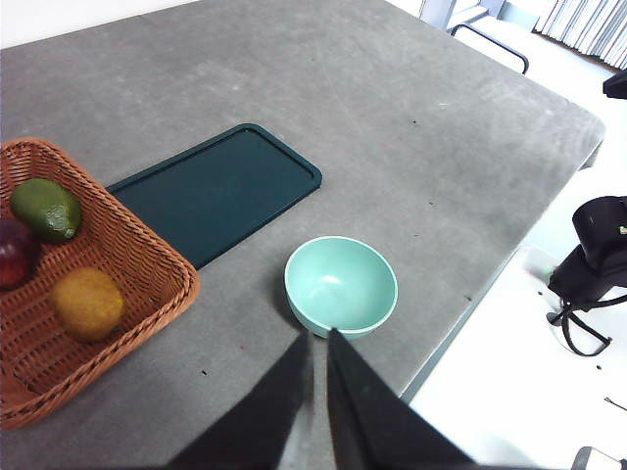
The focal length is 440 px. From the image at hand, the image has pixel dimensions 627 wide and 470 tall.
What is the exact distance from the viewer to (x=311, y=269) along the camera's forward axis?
50.1 cm

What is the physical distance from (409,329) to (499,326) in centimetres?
11.2

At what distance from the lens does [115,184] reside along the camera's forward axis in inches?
21.83

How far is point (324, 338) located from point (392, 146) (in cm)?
37.1

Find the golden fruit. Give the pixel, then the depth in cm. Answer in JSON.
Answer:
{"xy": [88, 303], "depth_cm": 39.5}

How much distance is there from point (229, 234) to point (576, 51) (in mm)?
3362

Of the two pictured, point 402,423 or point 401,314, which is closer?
point 402,423

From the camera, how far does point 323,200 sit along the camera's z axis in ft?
2.01

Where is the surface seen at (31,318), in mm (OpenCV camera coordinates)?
(-274, 79, 423)

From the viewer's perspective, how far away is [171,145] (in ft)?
2.06

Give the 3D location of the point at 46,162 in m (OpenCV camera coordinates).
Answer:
(-0.306, -0.082, 0.499)

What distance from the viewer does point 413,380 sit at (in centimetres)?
46.7

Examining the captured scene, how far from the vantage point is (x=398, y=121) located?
76.6cm

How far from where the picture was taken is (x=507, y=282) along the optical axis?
0.57 meters

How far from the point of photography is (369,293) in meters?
0.49

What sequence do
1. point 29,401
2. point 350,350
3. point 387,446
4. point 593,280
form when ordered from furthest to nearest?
point 593,280
point 29,401
point 350,350
point 387,446

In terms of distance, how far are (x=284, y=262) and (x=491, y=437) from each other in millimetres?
283

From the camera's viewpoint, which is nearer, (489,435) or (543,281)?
(489,435)
